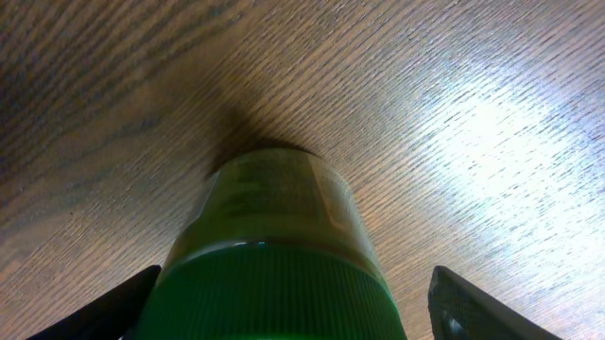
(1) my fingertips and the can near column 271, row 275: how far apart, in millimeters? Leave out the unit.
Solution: 37
